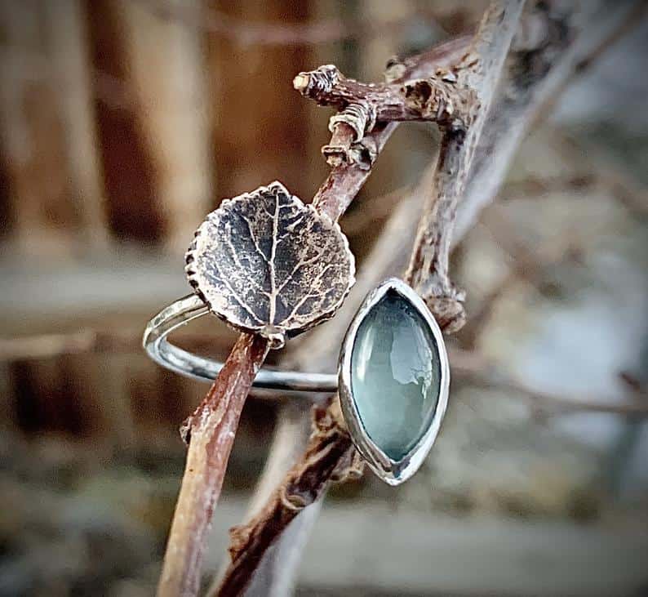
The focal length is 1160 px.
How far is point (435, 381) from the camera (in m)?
0.099
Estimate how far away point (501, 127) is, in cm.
13.8
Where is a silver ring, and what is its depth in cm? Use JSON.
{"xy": [212, 366], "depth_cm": 11.8}
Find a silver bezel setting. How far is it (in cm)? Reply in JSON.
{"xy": [349, 405], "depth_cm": 9.5}
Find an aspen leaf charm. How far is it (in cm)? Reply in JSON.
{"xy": [271, 264], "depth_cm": 9.2}
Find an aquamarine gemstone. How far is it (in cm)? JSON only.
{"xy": [395, 375], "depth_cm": 9.9}
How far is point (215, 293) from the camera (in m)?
0.089
